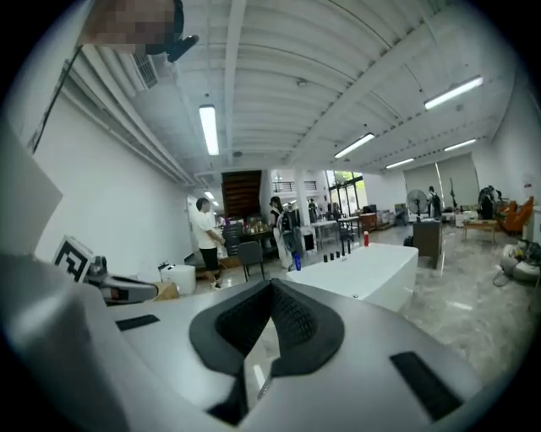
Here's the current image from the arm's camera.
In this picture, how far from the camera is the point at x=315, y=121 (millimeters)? The camera is 2094 mm from the point at x=315, y=121.
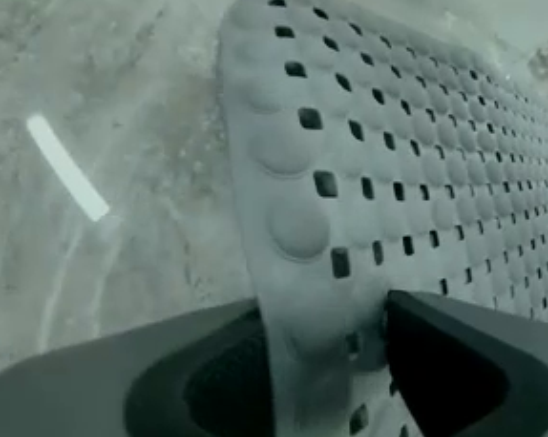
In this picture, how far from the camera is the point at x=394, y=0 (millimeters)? The camera is 184 mm from the point at x=394, y=0.
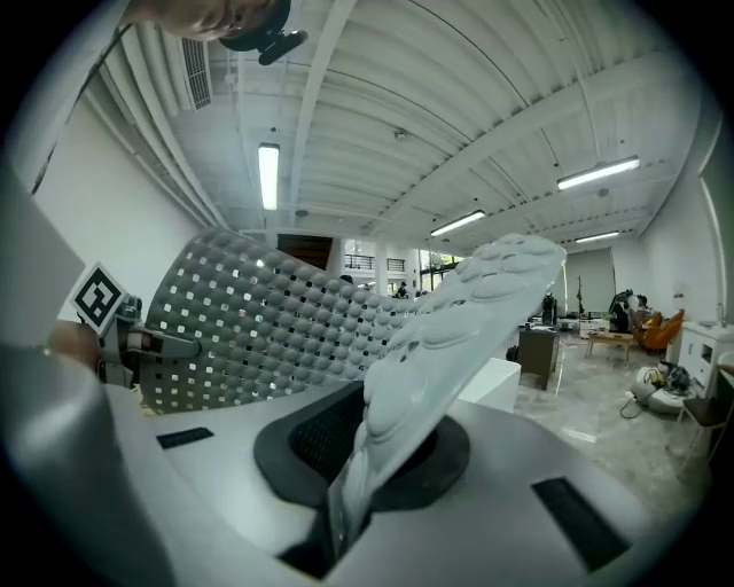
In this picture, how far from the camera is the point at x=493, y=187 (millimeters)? The camera is 2069 mm from the point at x=493, y=187.
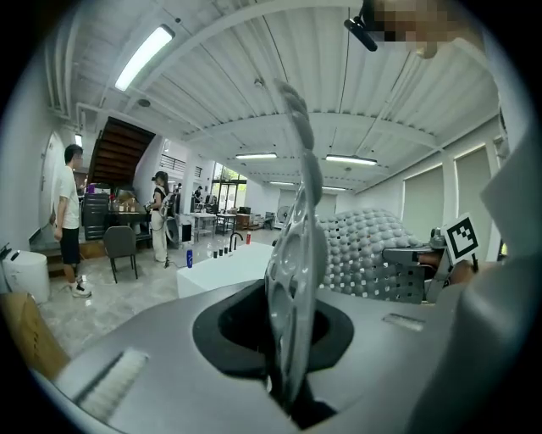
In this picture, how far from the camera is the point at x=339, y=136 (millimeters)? The camera is 2183 mm from the point at x=339, y=136.
